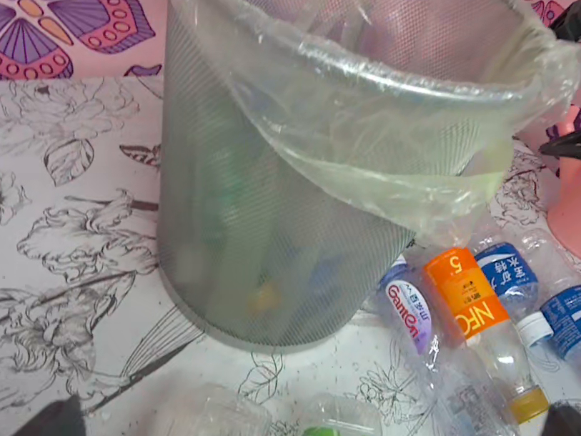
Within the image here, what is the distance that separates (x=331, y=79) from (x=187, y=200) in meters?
0.166

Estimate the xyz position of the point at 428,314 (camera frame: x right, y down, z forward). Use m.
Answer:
(0.123, 0.078, 0.435)

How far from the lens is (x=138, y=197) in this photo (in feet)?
1.643

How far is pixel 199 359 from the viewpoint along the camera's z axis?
1.363 feet

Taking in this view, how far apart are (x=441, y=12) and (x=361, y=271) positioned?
21.8 centimetres

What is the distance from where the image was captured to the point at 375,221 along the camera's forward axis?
0.987ft

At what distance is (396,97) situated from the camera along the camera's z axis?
21.4 cm

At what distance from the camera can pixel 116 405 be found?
0.378m

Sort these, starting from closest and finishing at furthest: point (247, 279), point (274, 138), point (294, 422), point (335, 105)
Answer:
point (335, 105)
point (274, 138)
point (247, 279)
point (294, 422)

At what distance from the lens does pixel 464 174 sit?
0.265 m

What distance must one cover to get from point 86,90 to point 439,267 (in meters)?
0.447

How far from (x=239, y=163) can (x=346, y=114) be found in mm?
82

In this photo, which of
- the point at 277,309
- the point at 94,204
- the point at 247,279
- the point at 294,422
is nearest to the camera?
the point at 247,279

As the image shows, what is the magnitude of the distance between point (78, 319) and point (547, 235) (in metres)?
0.545

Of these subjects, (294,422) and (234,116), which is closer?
(234,116)

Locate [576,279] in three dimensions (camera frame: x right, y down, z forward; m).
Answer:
(0.306, 0.060, 0.508)

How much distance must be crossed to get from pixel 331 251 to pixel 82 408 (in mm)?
210

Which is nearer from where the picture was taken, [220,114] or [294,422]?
[220,114]

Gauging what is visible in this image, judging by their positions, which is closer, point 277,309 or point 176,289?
point 277,309

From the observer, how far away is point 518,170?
724 mm

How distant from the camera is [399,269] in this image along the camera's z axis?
1.562 feet

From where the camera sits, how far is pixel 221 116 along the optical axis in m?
0.268

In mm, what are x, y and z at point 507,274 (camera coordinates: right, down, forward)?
(221, 52, 489)
